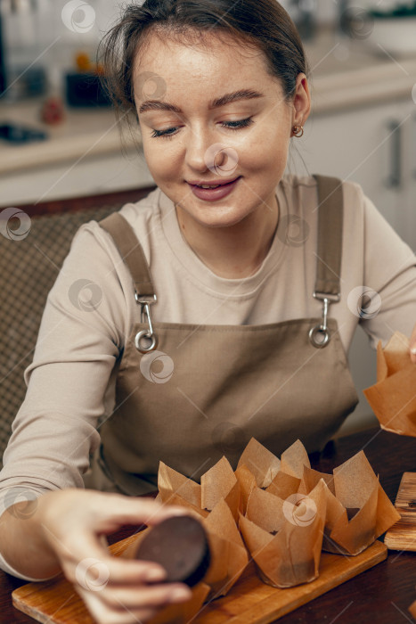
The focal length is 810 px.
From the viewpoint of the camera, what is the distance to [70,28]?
2.56 metres

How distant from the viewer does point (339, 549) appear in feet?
2.42

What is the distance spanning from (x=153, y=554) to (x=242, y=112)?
55cm

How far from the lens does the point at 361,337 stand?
7.59 feet

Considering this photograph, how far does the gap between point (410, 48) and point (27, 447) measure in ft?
7.22

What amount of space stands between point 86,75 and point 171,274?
4.16 ft

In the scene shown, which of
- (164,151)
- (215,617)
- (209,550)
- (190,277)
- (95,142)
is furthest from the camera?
(95,142)

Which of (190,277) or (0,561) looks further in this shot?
(190,277)

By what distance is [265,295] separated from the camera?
3.78 feet

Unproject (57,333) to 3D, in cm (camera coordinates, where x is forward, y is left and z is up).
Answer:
(99, 18, -3)

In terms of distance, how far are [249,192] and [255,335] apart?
0.20 metres

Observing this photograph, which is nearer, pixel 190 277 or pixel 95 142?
pixel 190 277

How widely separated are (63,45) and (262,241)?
1678mm

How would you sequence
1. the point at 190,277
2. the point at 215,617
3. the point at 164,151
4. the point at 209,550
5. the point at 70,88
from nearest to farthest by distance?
1. the point at 209,550
2. the point at 215,617
3. the point at 164,151
4. the point at 190,277
5. the point at 70,88

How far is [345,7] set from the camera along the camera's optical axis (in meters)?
2.96

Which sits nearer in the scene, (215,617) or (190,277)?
(215,617)

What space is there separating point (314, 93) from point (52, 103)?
0.69m

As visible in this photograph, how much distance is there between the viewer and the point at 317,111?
2.20 metres

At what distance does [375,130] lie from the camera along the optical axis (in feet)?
7.73

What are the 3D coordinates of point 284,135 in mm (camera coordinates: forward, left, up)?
(1000, -94, 218)

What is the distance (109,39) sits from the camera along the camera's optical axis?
42.6 inches

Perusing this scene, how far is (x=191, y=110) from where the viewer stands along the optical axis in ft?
2.94

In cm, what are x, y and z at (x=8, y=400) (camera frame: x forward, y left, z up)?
(125, 31, -14)
